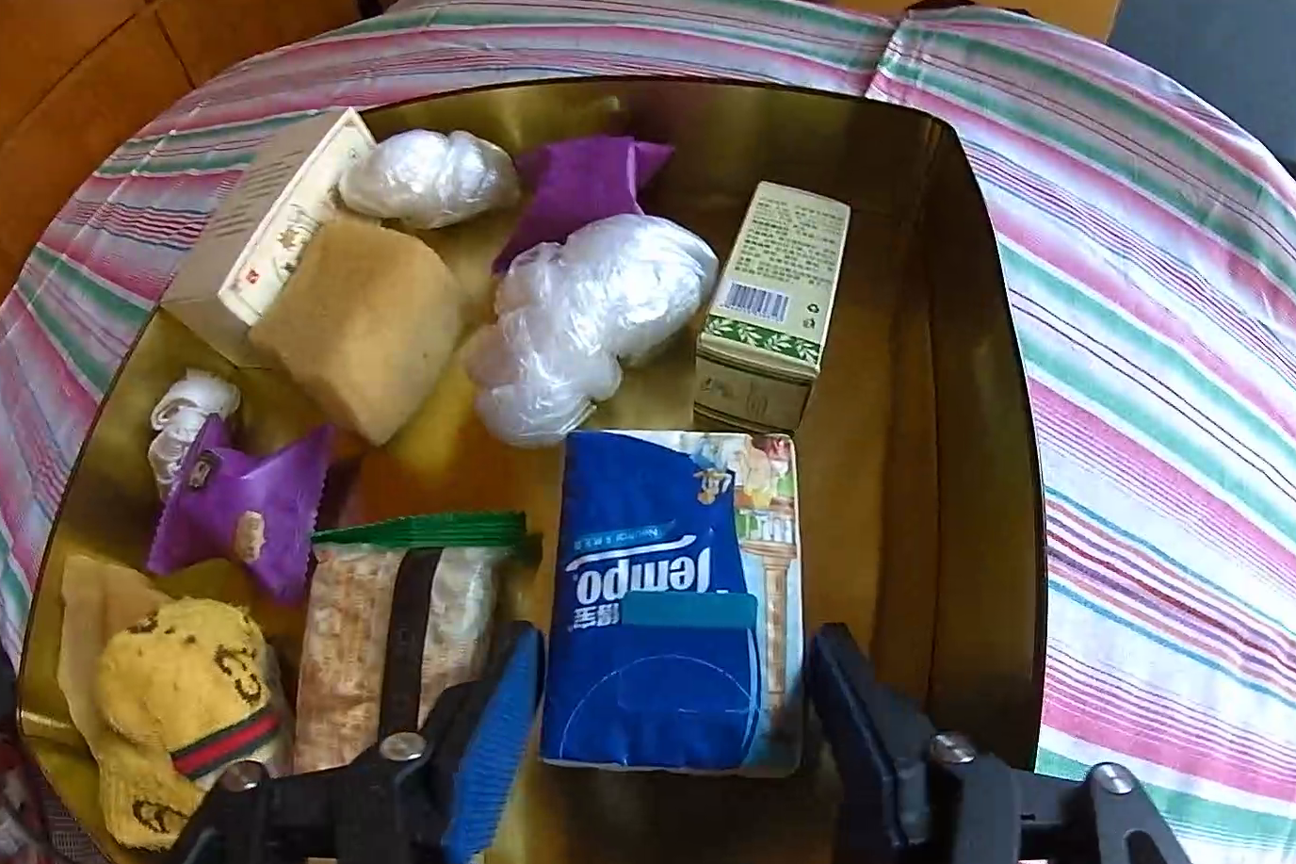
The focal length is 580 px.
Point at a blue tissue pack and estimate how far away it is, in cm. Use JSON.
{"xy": [676, 637], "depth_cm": 10.8}
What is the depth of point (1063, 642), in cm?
13.6
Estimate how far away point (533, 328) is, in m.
0.129
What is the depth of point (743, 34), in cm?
26.8
